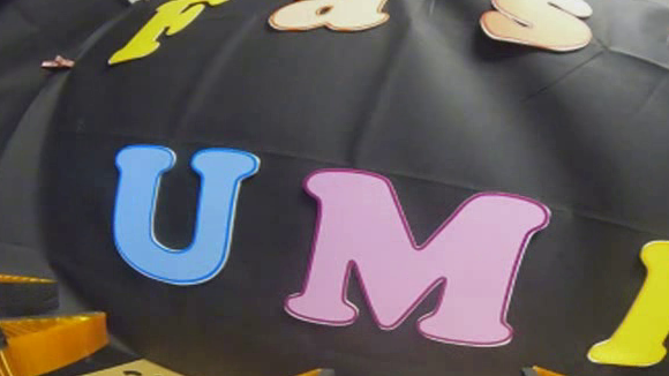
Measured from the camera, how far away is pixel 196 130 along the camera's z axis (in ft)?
2.203

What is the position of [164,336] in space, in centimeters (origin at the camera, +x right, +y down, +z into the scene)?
(-36.7, 31.0, 62.8)

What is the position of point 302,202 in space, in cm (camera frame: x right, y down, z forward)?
(-5.8, 2.8, 66.1)

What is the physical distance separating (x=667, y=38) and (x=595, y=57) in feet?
0.811

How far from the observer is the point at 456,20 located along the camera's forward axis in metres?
0.617

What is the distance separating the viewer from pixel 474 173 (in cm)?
56.4

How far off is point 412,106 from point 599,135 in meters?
0.335

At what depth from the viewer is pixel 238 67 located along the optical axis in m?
0.694

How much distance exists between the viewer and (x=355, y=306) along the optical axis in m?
0.589

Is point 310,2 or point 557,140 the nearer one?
point 557,140

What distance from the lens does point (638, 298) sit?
1.510 ft

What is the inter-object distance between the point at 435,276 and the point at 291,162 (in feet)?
1.119

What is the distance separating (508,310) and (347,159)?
1.325 feet

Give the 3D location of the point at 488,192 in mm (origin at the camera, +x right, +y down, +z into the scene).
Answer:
(247, 3, 554)

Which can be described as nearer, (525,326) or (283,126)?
(525,326)

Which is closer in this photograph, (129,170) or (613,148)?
(613,148)

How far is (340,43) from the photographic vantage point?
0.667m

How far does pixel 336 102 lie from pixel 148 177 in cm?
39.2

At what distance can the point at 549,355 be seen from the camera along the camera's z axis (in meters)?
0.502

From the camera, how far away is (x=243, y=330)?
0.645 metres

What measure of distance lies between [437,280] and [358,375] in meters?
0.256
